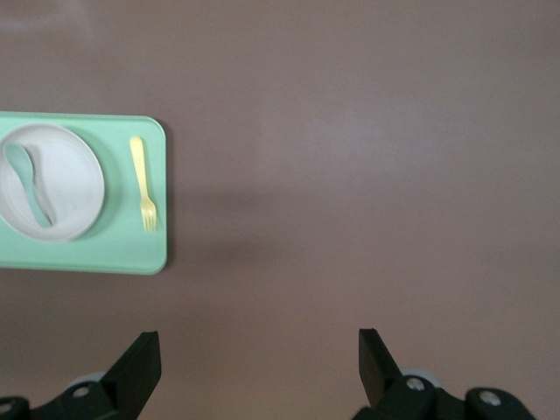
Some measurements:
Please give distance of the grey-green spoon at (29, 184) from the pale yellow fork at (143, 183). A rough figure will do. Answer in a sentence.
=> The pale yellow fork at (143, 183) lies at a distance from the grey-green spoon at (29, 184) of about 0.19 metres.
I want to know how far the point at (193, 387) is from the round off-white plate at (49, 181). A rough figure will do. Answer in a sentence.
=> Measured point to point, the point at (193, 387) and the round off-white plate at (49, 181) are 0.45 metres apart.
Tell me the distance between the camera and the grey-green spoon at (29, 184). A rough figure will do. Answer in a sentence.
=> In this image, the depth of the grey-green spoon at (29, 184) is roughly 0.57 metres.
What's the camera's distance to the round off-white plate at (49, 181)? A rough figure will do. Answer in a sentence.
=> The round off-white plate at (49, 181) is at a depth of 0.58 metres.
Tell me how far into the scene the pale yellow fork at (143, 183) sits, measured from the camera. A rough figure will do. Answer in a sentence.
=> Relative to the camera, the pale yellow fork at (143, 183) sits at a depth of 0.57 metres.
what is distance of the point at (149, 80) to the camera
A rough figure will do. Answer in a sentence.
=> The camera sees the point at (149, 80) at a depth of 0.55 metres.
